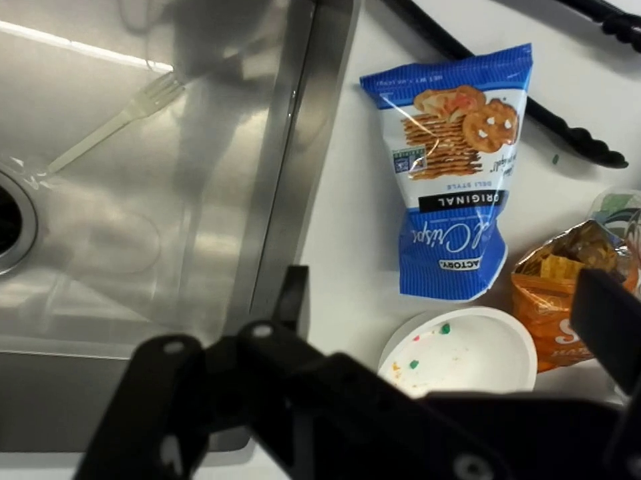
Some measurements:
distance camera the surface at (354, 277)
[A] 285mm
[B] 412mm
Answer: B
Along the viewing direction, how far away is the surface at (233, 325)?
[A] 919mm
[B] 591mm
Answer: B
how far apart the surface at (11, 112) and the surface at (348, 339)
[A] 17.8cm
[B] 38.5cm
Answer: B
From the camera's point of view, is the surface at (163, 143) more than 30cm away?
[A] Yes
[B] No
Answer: A
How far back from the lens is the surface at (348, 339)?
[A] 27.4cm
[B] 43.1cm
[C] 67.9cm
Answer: B
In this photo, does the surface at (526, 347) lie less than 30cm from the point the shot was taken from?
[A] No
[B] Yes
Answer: A
